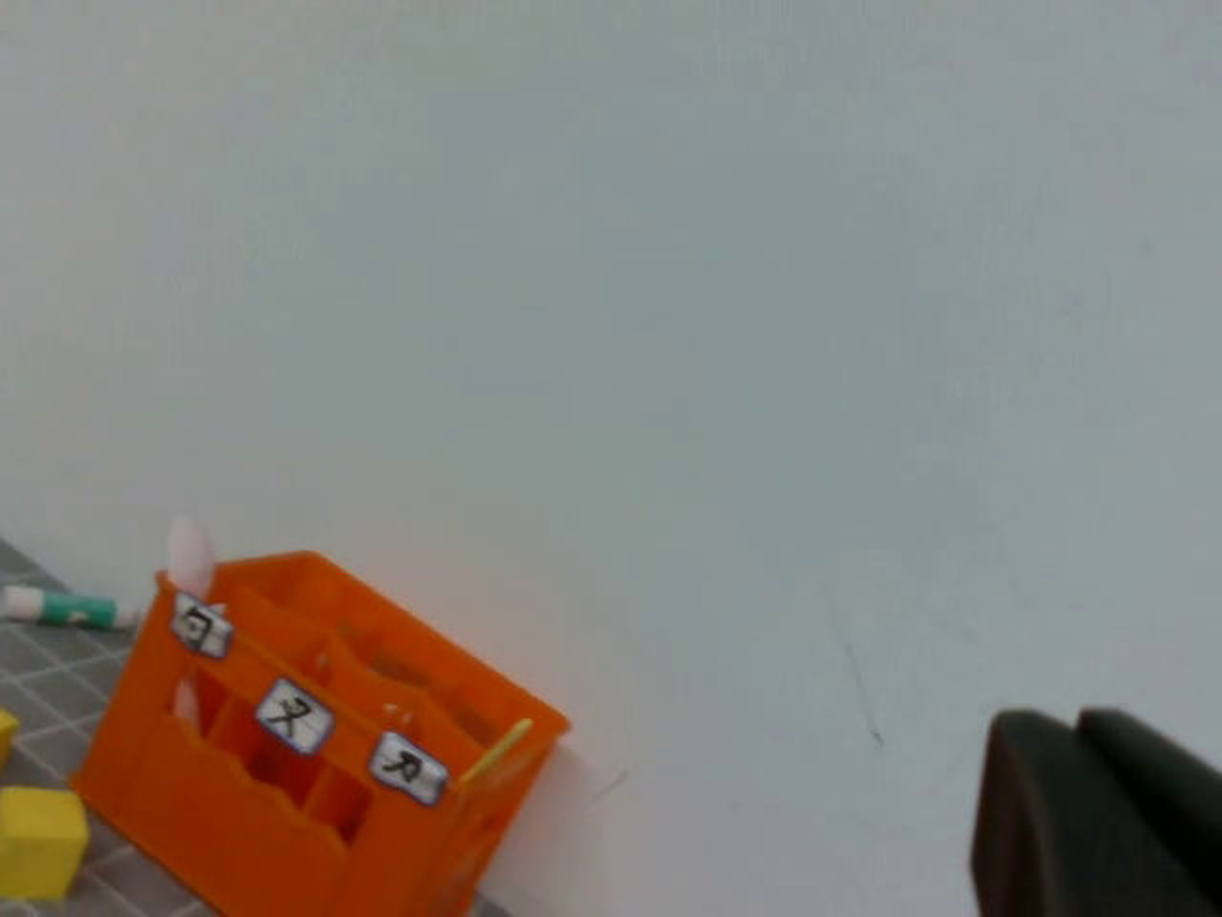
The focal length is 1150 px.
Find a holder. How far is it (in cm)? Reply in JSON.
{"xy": [287, 763], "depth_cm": 57.4}
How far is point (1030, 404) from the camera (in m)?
0.580
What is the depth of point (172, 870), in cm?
56.8
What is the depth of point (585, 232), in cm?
64.0
